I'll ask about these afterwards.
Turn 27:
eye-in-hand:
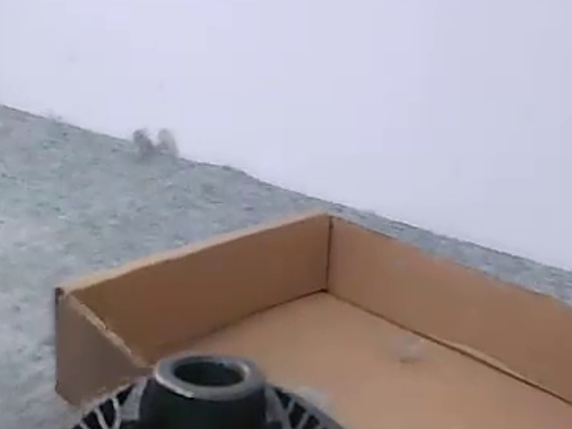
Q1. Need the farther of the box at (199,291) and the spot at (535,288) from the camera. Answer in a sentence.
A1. Of the box at (199,291) and the spot at (535,288), the one with the larger depth is the spot at (535,288).

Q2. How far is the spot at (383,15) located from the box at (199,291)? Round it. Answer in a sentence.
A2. From the spot at (383,15) to the box at (199,291) it is 21 centimetres.

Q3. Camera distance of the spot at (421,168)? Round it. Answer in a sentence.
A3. The picture puts the spot at (421,168) at a depth of 42 centimetres.

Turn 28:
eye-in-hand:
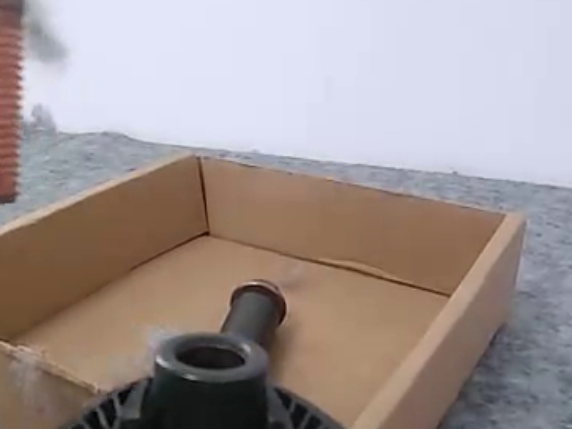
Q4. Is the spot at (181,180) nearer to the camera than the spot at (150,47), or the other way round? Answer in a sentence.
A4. Depth-wise, of the spot at (150,47) and the spot at (181,180), the nearer is the spot at (181,180).

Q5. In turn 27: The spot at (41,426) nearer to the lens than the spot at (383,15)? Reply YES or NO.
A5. YES

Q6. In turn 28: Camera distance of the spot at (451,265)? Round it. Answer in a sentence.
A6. As far as I can tell, the spot at (451,265) is 27 centimetres from the camera.

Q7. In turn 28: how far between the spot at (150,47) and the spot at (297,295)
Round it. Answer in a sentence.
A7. Between the spot at (150,47) and the spot at (297,295), the distance is 22 centimetres.

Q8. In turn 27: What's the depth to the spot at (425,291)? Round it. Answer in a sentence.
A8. The camera depth at the spot at (425,291) is 30 centimetres.

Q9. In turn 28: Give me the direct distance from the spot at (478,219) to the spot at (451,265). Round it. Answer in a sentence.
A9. Going straight from the spot at (478,219) to the spot at (451,265) covers 2 centimetres.

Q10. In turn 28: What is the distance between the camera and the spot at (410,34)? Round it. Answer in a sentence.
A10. Measured from the camera, the spot at (410,34) is 38 centimetres away.

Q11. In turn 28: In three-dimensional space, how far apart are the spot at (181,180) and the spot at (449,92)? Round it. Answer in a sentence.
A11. The straight-line distance between the spot at (181,180) and the spot at (449,92) is 16 centimetres.

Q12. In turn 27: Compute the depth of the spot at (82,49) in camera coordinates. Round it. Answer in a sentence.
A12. Measured from the camera, the spot at (82,49) is 52 centimetres away.

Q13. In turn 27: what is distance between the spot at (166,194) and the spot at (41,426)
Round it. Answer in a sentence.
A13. The 3D distance between the spot at (166,194) and the spot at (41,426) comes to 22 centimetres.

